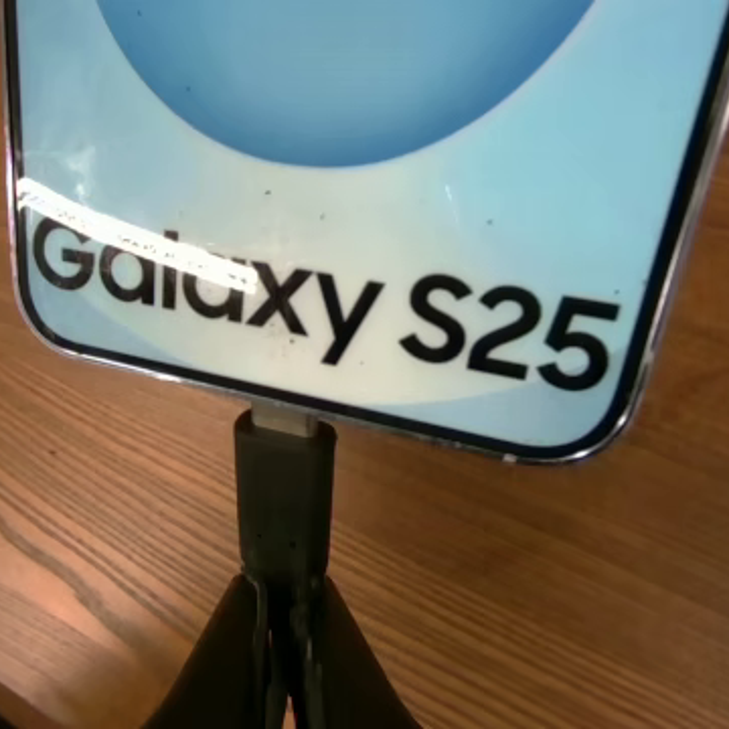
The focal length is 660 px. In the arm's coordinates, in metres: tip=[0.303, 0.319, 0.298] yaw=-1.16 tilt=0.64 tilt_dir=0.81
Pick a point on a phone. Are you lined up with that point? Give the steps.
Phone: pixel (359, 193)
Where the gripper would land if it went straight down: (432, 497)
Offset right in the image ≈ 0.019 m, ignoring height (the point only appears left of the landing spot because of the viewpoint)
Offset up in the image ≈ 0.045 m
Image right, in the arm's axes = (cos(yaw), sin(yaw)) = (cos(-1.16), sin(-1.16)) = (0.399, -0.917)
Image up, in the arm's axes = (-sin(yaw), cos(yaw)) = (0.917, 0.399)
Move = offset right × image right + offset up × image up = 0.019 × (0.399, -0.917) + 0.045 × (0.917, 0.399) = (0.049, 0.001) m
Goal = tip + move = (0.303, 0.319) + (0.049, 0.001) = (0.352, 0.320) m
Distance to move = √(0.049² + 0.001²) = 0.049 m
Lined up (within 0.02 m)? 0.049 ≥ 0.02, so no
